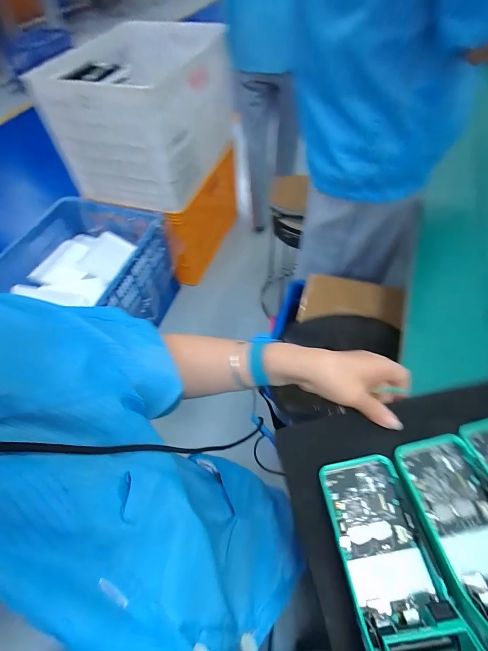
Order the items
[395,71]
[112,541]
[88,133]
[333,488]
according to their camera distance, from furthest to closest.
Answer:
[88,133] > [395,71] > [333,488] > [112,541]

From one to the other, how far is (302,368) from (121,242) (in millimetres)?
1184

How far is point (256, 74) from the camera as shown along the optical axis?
1.209 meters

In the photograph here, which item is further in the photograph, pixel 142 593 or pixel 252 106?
pixel 252 106

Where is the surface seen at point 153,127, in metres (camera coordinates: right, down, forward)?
(-0.278, -0.608, 0.997)

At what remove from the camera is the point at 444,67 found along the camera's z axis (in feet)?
1.437

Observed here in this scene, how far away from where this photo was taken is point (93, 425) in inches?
9.27

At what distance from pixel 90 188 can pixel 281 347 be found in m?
1.159

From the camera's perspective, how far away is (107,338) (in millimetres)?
295

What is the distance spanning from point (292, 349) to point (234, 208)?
1.525 meters

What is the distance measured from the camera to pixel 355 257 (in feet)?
2.495

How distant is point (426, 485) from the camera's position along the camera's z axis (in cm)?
31.8

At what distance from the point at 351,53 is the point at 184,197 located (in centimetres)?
79.9

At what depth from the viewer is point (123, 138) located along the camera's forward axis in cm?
105.1

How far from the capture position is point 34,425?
0.677 ft

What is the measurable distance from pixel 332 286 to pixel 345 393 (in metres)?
0.399

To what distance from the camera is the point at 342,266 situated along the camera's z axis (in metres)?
0.809

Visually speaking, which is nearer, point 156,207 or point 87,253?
point 156,207

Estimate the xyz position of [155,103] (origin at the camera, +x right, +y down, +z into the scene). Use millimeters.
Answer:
(-256, -637, 934)

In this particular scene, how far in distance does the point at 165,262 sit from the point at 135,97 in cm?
53.1

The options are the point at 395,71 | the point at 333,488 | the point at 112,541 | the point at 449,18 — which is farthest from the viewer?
the point at 395,71

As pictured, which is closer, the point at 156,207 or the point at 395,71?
the point at 395,71

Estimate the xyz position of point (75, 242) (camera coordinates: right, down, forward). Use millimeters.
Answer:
(-699, -341, 1323)
